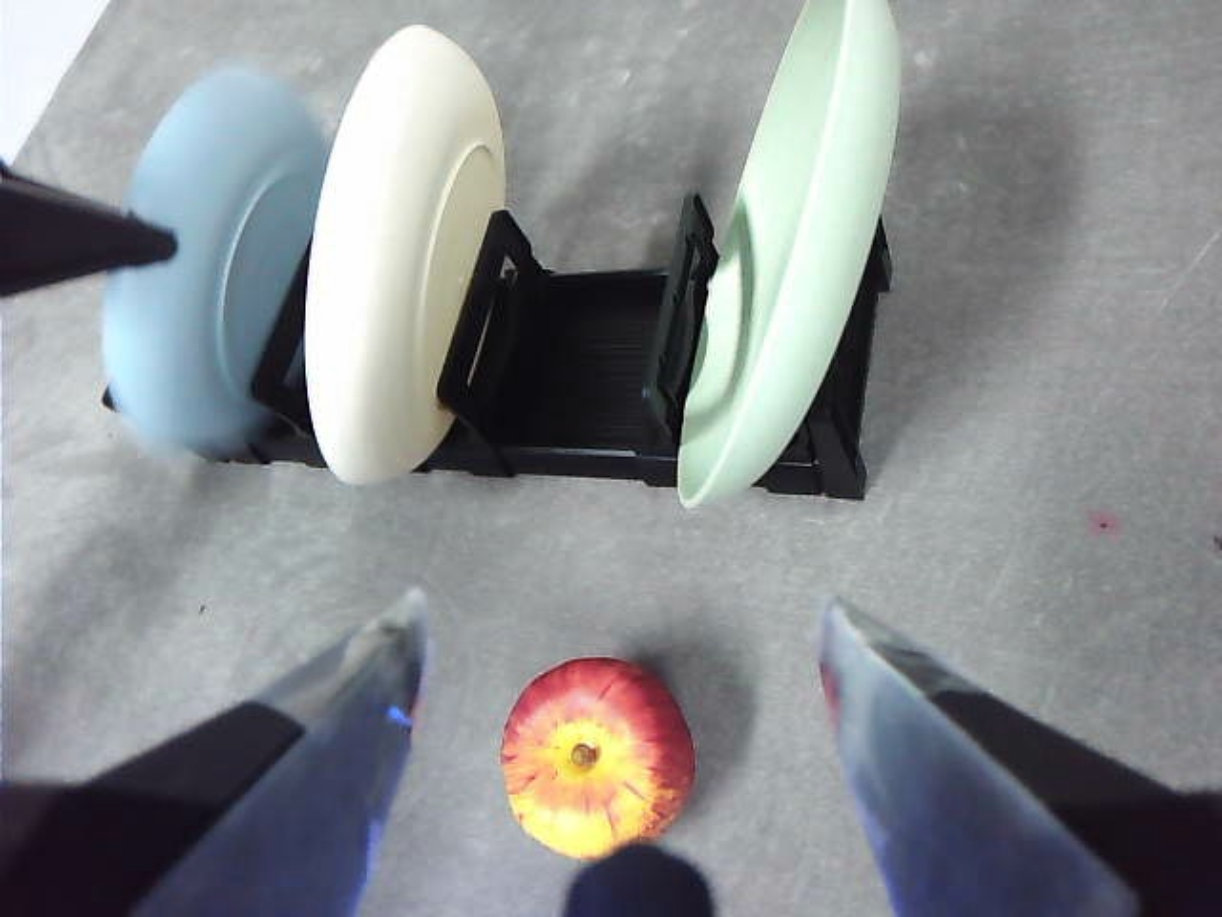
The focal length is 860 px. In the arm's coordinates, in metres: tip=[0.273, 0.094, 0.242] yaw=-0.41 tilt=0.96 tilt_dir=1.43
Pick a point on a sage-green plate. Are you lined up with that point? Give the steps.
Sage-green plate: at (808, 205)
Spot straight below the gripper: (838, 828)
Error right in the picture ≈ 0.034 m, ignoring height (the point only appears left of the landing spot because of the viewpoint)
Error up in the picture ≈ 0.127 m
Picture right, in the arm's axes = (cos(yaw), sin(yaw)) = (cos(-0.41), sin(-0.41)) = (0.917, -0.399)
Picture up, in the arm's axes = (-sin(yaw), cos(yaw)) = (0.399, 0.917)
Move = error right · picture right + error up · picture up = 0.034 · (0.917, -0.399) + 0.127 · (0.399, 0.917) = (0.082, 0.103) m
Target = tip + move = (0.273, 0.094) + (0.082, 0.103) = (0.355, 0.197) m
Distance to move = √(0.082² + 0.103²) = 0.132 m
Lined up (within 0.02 m)? 0.132 ≥ 0.02, so no
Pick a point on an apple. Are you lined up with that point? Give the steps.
Apple: at (596, 746)
Spot straight below the gripper: (838, 828)
Error right in the picture ≈ -0.073 m
Error up in the picture ≈ 0.023 m
Picture right, in the arm's axes = (cos(yaw), sin(yaw)) = (cos(-0.41), sin(-0.41)) = (0.917, -0.399)
Picture up, in the arm's axes = (-sin(yaw), cos(yaw)) = (0.399, 0.917)
Move = error right · picture right + error up · picture up = -0.073 · (0.917, -0.399) + 0.023 · (0.399, 0.917) = (-0.058, 0.050) m
Target = tip + move = (0.273, 0.094) + (-0.058, 0.050) = (0.215, 0.144) m
Distance to move = √((-0.058)² + 0.050²) = 0.077 m
Lined up (within 0.02 m)? 0.077 ≥ 0.02, so no
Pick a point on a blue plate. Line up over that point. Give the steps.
Blue plate: at (231, 167)
Spot straight below the gripper: (838, 828)
Error right in the picture ≈ -0.212 m
Error up in the picture ≈ 0.260 m
Picture right, in the arm's axes = (cos(yaw), sin(yaw)) = (cos(-0.41), sin(-0.41)) = (0.917, -0.399)
Picture up, in the arm's axes = (-sin(yaw), cos(yaw)) = (0.399, 0.917)
Move = error right · picture right + error up · picture up = -0.212 · (0.917, -0.399) + 0.260 · (0.399, 0.917) = (-0.091, 0.323) m
Target = tip + move = (0.273, 0.094) + (-0.091, 0.323) = (0.182, 0.417) m
Distance to move = √((-0.091)² + 0.323²) = 0.336 m
Lined up to begin with (within 0.02 m)? 0.336 ≥ 0.02, so no
